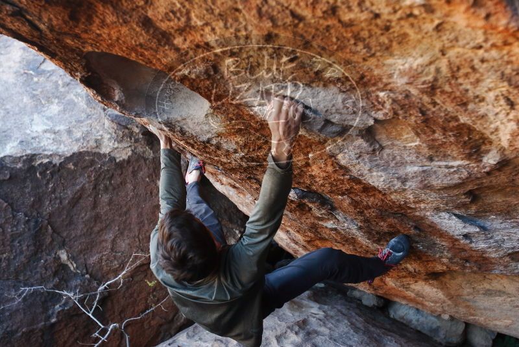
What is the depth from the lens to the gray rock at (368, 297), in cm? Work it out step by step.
Edge pixels: (347, 291), (383, 305)
Real span parallel to the image plane ≈ 32.5 cm
Span in the image = √((383 − 347)² + (305 − 291)²) = 39 px
Focal length ≈ 450 px
Distance from the camera = focal length × real span ÷ span in the image = 450 × 32.5 ÷ 39 = 375.0 cm
